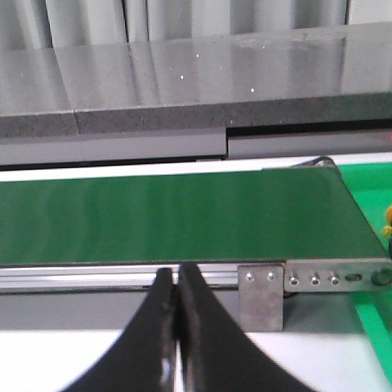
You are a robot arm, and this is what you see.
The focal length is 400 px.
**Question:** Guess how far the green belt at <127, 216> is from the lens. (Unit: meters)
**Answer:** 0.358m

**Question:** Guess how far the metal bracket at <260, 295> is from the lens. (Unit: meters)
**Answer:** 0.294m

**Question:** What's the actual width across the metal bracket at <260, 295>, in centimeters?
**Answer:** 3.1cm

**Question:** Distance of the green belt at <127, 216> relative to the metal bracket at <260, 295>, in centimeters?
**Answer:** 13.5cm

